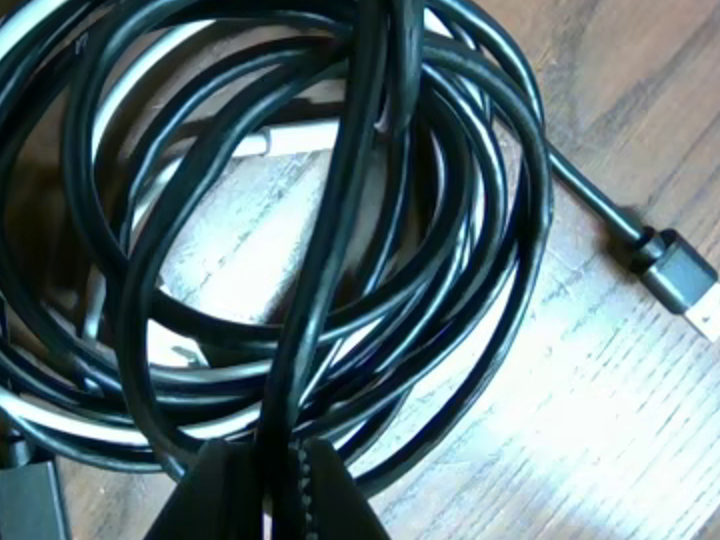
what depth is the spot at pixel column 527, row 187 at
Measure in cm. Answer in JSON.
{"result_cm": 13.9}
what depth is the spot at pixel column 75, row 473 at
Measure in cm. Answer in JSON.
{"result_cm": 13.8}
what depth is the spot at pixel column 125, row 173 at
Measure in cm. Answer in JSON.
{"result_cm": 11.5}
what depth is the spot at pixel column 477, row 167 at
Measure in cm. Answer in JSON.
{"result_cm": 13.8}
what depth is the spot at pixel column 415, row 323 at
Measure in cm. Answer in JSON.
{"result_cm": 13.7}
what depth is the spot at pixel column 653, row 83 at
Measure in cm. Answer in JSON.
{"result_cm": 17.0}
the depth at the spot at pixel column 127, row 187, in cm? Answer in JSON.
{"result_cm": 11.5}
